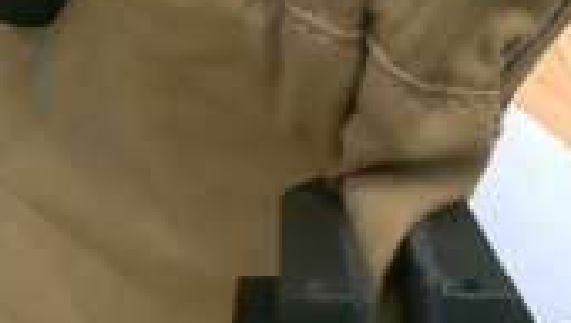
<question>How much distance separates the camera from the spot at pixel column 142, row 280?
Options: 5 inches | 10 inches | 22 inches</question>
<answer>5 inches</answer>
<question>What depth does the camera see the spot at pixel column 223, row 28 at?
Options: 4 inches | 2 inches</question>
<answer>4 inches</answer>
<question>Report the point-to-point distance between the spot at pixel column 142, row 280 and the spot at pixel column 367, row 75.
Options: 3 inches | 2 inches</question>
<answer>2 inches</answer>
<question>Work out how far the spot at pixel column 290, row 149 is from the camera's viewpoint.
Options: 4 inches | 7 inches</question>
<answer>4 inches</answer>
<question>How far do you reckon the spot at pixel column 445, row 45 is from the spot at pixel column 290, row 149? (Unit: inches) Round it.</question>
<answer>1 inch</answer>
